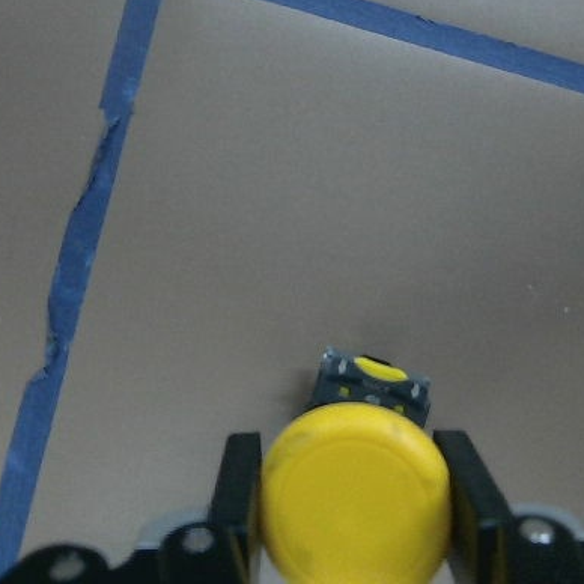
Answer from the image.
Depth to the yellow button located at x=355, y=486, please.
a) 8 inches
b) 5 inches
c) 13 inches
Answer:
b
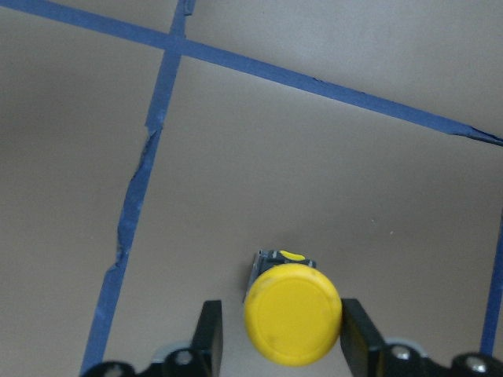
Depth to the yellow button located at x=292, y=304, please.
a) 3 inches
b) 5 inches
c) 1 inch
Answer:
b
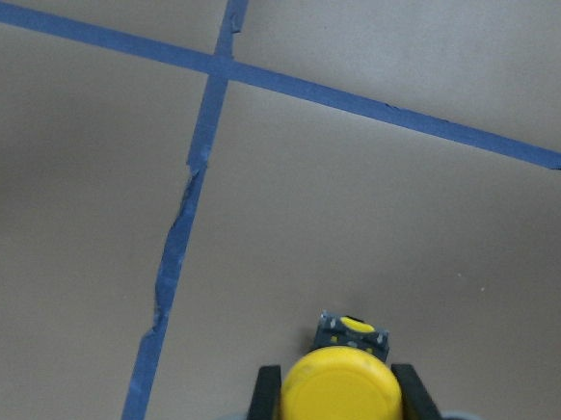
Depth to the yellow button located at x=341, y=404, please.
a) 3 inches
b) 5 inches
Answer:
b
